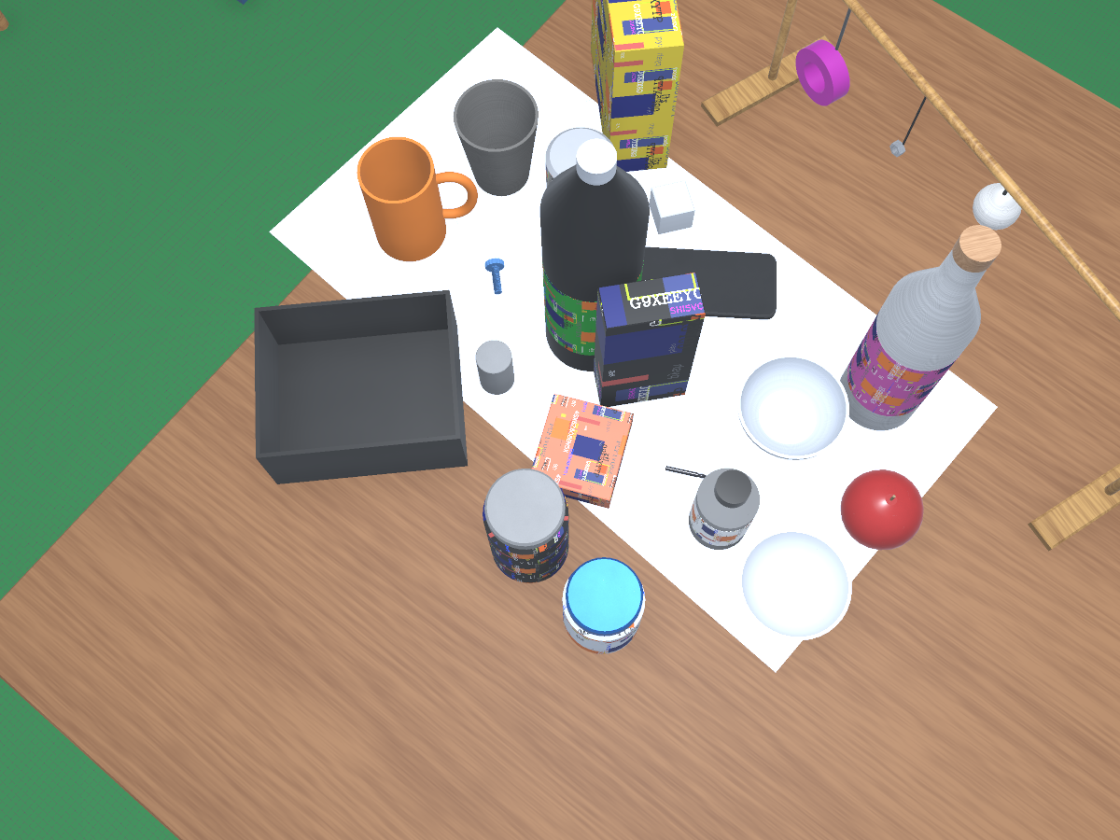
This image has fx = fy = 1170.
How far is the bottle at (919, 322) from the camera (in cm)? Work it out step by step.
Physical span ≈ 7.4 cm
Edges: (887, 297), (960, 354)
Apparent span = √((960 - 887)² + (354 - 297)²) = 93 px
Distance from the camera = focal length × physical span / apparent span = 1170 × 7.4 / 93 = 93.1 cm
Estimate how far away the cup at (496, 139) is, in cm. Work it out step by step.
Physical span ≈ 11.5 cm
Edges: (496, 79), (496, 195)
Apparent span = 195 - 79 = 116 px
Distance from the camera = focal length × physical span / apparent span = 1170 × 11.5 / 116 = 116.0 cm
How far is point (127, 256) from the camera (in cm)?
206.0
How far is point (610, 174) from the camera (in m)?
0.86
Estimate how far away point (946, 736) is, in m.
1.02
